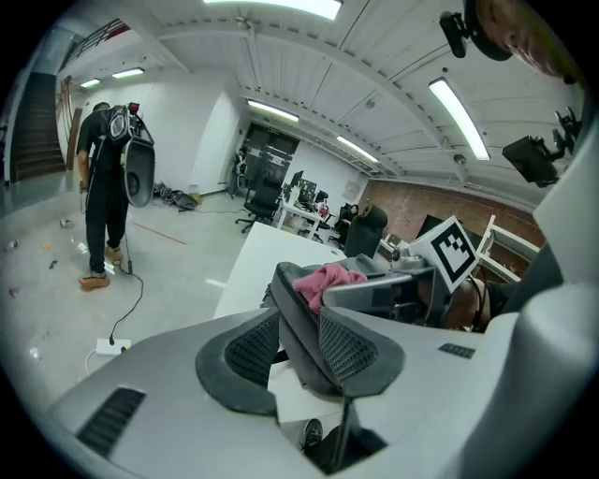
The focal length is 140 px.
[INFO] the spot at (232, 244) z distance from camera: 6 feet
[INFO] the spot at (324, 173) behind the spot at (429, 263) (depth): 15 feet
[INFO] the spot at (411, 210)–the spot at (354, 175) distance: 9 feet
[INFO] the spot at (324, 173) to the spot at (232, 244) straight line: 14 feet
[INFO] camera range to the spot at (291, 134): 13 feet
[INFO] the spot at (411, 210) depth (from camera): 10 feet
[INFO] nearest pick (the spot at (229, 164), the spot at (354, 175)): the spot at (229, 164)
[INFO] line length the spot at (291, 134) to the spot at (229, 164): 7 feet
